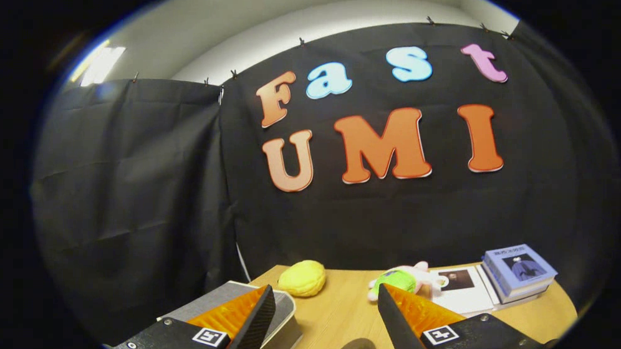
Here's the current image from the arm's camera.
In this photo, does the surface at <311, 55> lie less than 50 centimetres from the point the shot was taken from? No
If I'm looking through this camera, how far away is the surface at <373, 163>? 80.7 centimetres
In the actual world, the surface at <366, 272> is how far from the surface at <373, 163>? 49.8 centimetres
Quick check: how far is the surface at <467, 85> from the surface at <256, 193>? 124.1 centimetres
